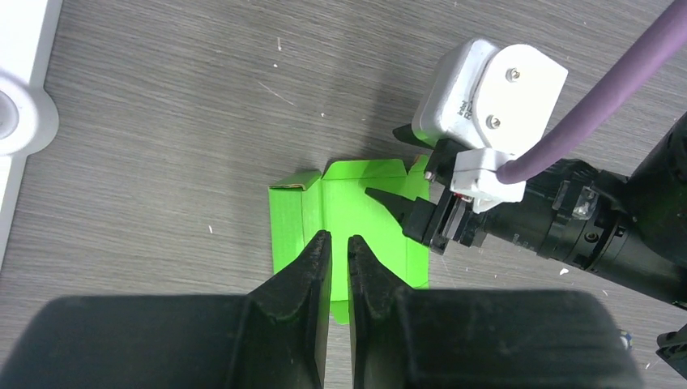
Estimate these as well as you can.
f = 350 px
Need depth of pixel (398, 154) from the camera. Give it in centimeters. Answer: Its depth is about 32.1 centimeters.
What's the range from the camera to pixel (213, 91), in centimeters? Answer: 28.4 centimeters, roughly.
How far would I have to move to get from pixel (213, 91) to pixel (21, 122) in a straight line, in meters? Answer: I get 0.130 meters.
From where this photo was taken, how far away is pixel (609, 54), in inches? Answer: Pixel (609, 54) sits about 13.6 inches away.
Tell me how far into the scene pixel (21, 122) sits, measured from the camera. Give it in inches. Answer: Roughly 9.4 inches.
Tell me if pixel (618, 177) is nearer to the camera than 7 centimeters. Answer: No.
